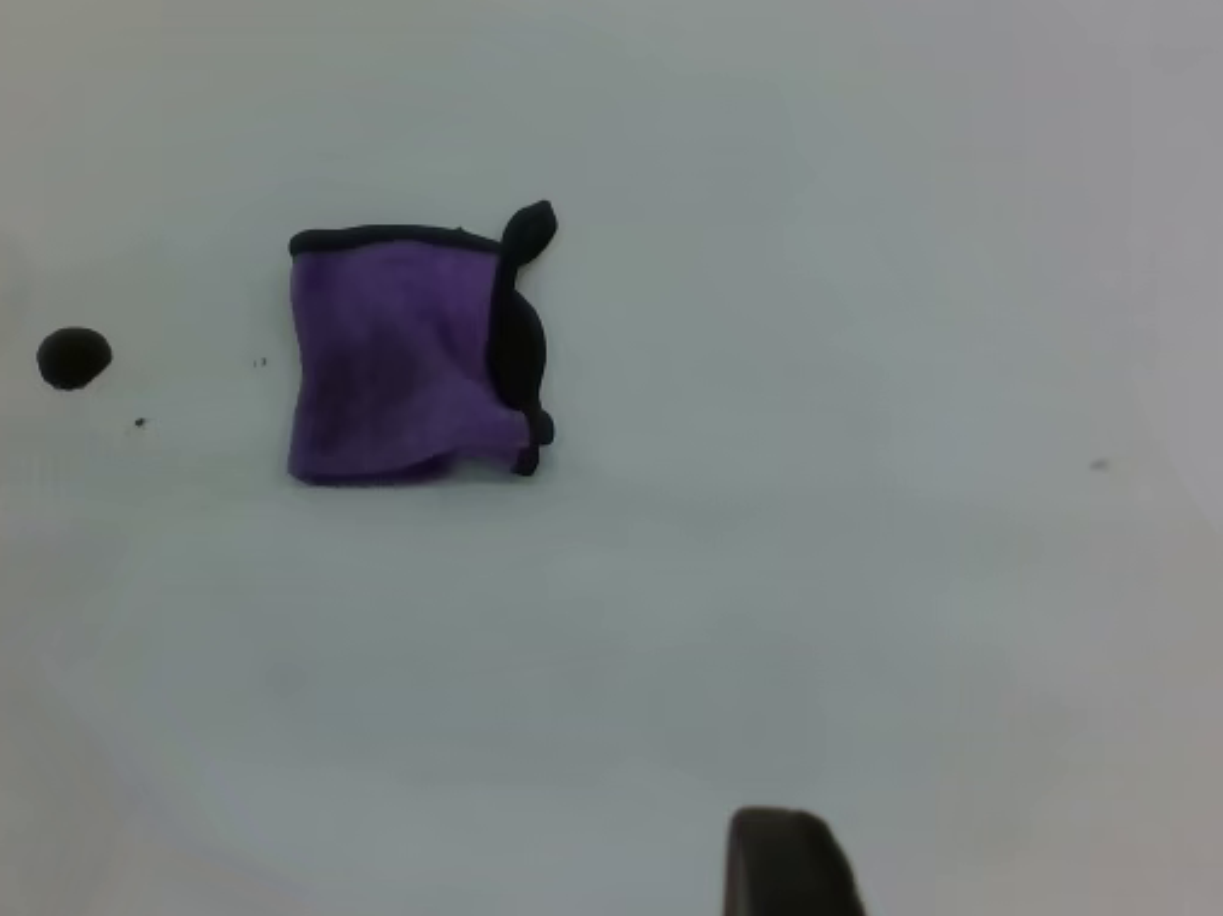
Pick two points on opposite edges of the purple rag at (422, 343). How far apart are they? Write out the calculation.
Physical size ≈ 9.8 cm
Edges: (298, 343), (545, 343)
Apparent size = 545 - 298 = 247 px
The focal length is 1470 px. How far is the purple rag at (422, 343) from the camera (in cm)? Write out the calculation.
Distance from the camera = focal length * physical size / apparent size = 1470 * 9.8 / 247 = 58.3 cm
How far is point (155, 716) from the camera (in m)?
0.52
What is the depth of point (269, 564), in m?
0.55
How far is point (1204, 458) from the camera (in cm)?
54.5
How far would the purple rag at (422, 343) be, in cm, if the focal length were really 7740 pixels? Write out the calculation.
Distance from the camera = focal length * physical size / apparent size = 7740 * 9.8 / 247 = 307.1 cm
